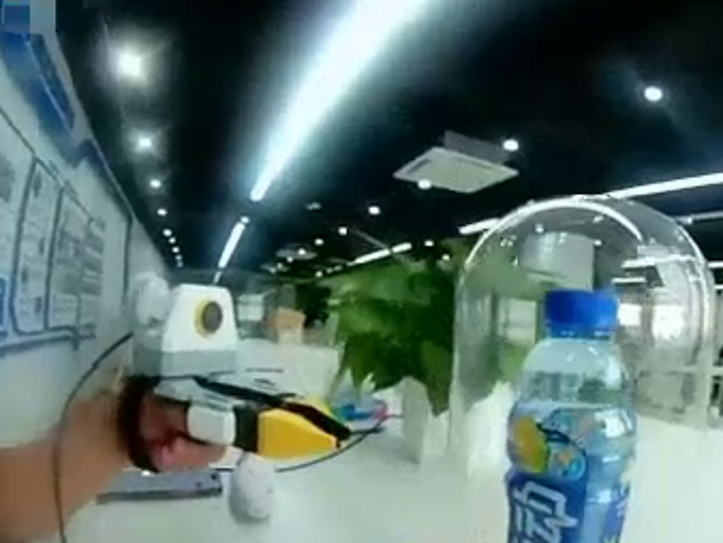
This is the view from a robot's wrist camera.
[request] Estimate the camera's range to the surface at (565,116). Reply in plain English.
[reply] Along the camera's viewing axis, the surface at (565,116) is 3145 mm out.
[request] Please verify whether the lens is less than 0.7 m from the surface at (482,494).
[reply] yes
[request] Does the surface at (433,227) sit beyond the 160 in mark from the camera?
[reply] yes
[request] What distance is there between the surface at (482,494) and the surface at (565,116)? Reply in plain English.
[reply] Measured in 3D, the distance from the surface at (482,494) to the surface at (565,116) is 3366 mm.
